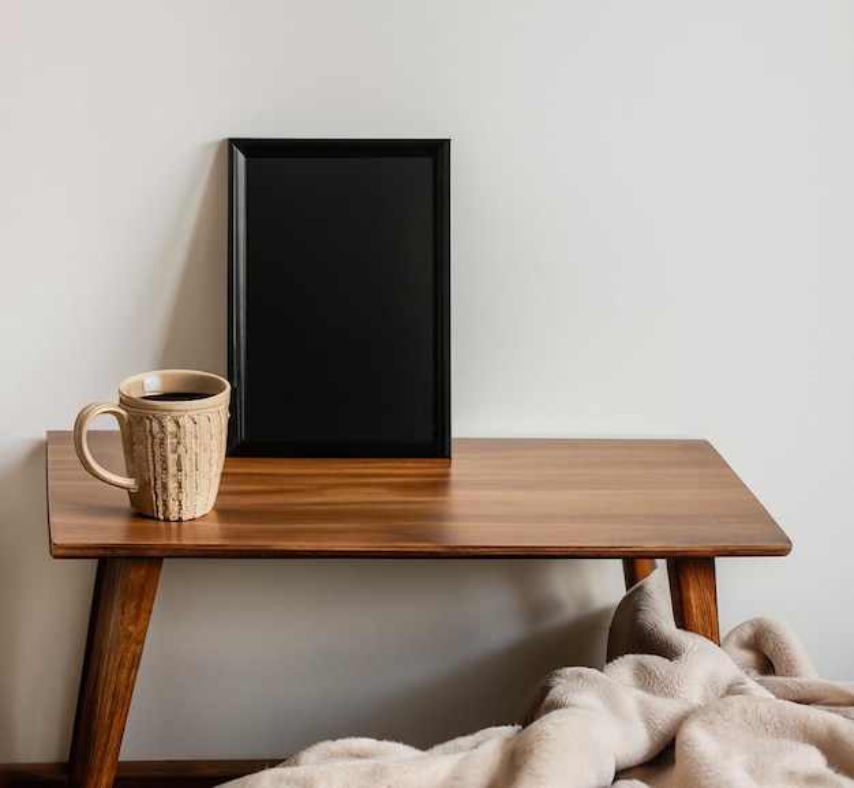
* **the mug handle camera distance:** 1.46 m.
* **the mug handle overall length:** 0.06 m.
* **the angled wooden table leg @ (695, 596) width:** 0.04 m.
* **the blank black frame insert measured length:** 0.27 m.
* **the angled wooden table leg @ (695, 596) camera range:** 1.49 m.
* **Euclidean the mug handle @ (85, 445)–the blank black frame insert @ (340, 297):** 0.29 m.
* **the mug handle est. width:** 0.04 m.
